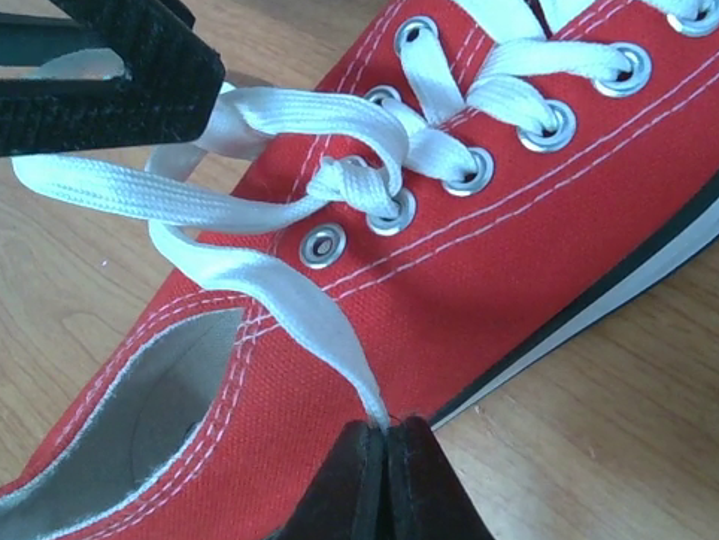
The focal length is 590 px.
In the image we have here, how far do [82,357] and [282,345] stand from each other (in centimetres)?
14.6

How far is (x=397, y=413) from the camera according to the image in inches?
4.62

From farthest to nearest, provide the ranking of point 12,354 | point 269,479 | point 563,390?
point 12,354 > point 563,390 > point 269,479

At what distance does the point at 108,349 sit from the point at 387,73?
15.3 cm

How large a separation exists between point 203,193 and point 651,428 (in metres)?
0.109

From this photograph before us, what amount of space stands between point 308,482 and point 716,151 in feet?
0.331

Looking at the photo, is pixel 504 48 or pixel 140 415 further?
pixel 140 415

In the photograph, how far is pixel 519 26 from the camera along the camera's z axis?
0.359 feet

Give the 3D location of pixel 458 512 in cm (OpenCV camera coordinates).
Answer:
(1.0, 2.5, 6.2)

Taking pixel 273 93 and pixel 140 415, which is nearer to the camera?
pixel 273 93

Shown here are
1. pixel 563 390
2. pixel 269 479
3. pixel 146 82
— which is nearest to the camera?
pixel 146 82

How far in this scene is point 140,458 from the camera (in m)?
0.139

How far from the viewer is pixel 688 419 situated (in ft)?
0.417

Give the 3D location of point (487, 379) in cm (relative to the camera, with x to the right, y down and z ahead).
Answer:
(2.7, 2.3, 12.4)

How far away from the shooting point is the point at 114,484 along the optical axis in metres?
0.138

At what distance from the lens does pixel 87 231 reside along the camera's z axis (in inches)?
9.05

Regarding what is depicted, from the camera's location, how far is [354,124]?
0.330ft

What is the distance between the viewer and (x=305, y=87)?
0.187m

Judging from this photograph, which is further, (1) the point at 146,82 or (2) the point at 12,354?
(2) the point at 12,354

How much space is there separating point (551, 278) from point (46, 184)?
3.51 inches

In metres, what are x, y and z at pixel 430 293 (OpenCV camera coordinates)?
(0.013, 0.004, 0.104)

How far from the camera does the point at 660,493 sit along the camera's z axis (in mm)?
128

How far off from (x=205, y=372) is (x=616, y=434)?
3.74 inches
